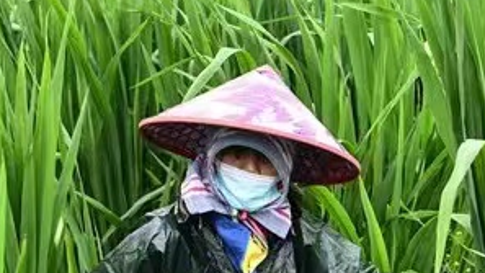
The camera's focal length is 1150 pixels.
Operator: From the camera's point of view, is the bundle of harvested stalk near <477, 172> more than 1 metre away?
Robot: yes
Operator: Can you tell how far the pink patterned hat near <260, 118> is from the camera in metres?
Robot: 2.09 metres
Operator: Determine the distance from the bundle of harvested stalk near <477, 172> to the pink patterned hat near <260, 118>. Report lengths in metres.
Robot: 0.41 metres
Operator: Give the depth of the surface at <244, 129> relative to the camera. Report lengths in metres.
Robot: 2.11 metres
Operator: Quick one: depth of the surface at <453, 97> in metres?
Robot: 2.10 metres
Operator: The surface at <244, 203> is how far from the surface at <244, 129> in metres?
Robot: 0.14 metres
